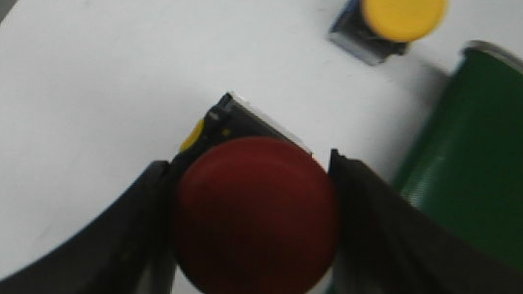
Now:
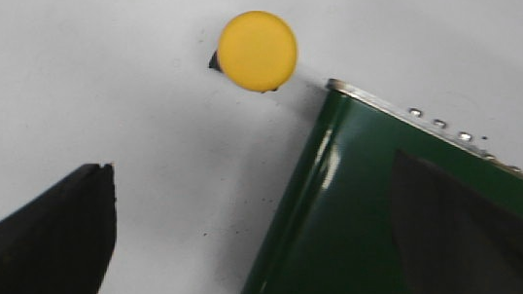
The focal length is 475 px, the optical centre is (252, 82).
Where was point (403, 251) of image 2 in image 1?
on the gripper
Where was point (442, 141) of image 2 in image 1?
out of view
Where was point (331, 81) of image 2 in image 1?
[471, 43]
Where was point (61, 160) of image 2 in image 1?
[173, 108]
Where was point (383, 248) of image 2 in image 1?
[518, 220]
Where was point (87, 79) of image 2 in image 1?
[206, 33]
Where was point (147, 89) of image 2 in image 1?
[262, 50]
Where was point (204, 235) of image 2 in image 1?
hidden
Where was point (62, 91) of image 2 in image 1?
[182, 42]
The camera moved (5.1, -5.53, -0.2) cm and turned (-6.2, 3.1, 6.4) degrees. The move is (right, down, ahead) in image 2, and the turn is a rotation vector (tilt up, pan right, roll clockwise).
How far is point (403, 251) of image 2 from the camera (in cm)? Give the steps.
Same point in image 1: it moves with the camera, so can't triangulate
Estimated depth: about 11.3 cm
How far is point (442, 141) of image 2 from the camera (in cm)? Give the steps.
Same point in image 1: out of view, so can't triangulate
Estimated depth: about 23.6 cm
